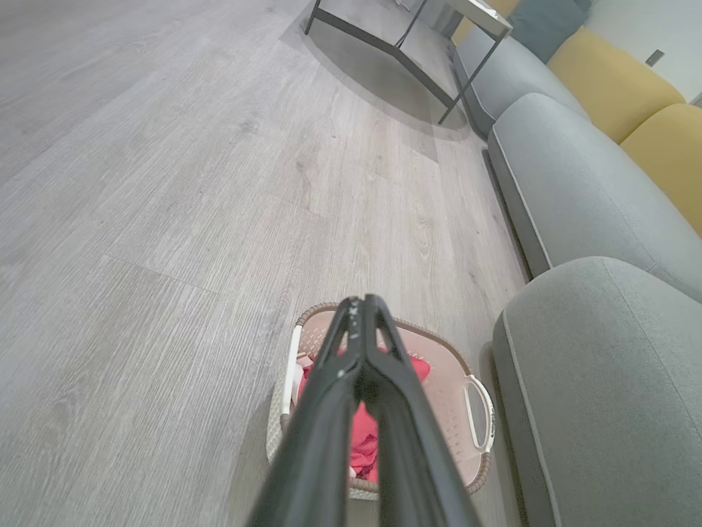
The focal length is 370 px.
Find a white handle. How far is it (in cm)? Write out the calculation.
Pixel: (484, 446)
Endpoints: (473, 375), (487, 452)
Span in the image = √((487 − 473)² + (452 − 375)²) = 78 px
True span ≈ 10.6 cm
Depth = focal length × true span / span in the image = 370 × 10.6 / 78 = 50.3 cm
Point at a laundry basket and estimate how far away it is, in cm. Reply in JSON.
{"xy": [448, 382], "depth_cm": 58.8}
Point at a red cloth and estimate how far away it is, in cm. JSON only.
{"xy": [364, 454], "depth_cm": 50.4}
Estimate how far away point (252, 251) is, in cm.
72.0
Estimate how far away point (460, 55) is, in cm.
249.9
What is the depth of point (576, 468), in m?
0.527
